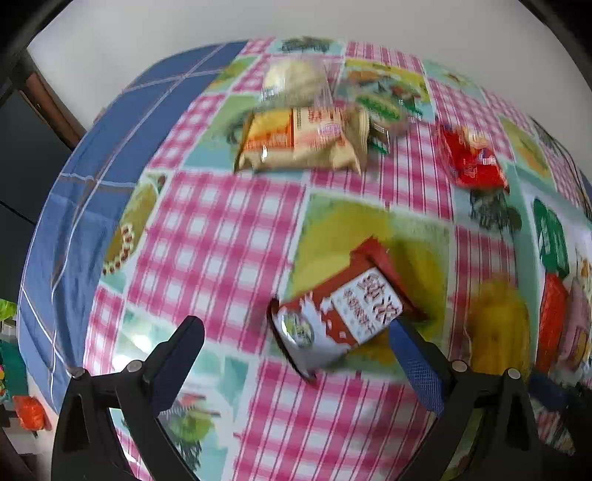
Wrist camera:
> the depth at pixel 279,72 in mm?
~161 mm
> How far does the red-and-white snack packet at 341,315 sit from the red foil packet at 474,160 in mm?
~151 mm
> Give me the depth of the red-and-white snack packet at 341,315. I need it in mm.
~111 mm
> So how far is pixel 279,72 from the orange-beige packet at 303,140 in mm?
~94 mm
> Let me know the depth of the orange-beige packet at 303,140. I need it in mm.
~143 mm
